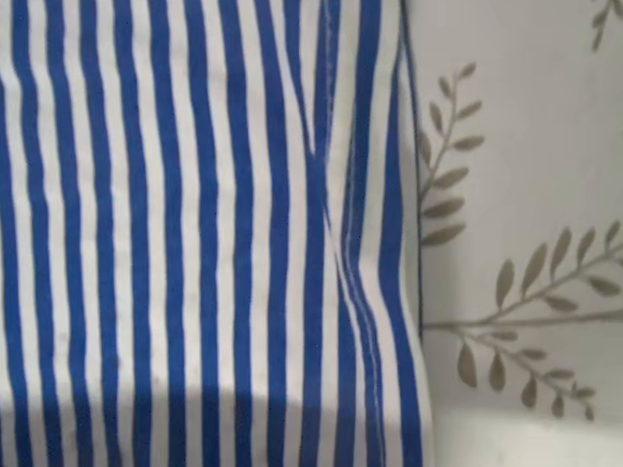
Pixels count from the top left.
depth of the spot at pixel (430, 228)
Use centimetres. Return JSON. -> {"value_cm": 12.4}
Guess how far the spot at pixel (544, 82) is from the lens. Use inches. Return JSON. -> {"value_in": 4.6}
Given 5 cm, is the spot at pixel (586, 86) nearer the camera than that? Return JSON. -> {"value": false}
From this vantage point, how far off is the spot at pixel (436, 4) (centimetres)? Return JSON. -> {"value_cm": 12.4}
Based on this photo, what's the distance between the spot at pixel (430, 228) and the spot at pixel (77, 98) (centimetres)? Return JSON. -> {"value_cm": 9.4}
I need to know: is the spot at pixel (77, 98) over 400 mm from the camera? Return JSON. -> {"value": false}
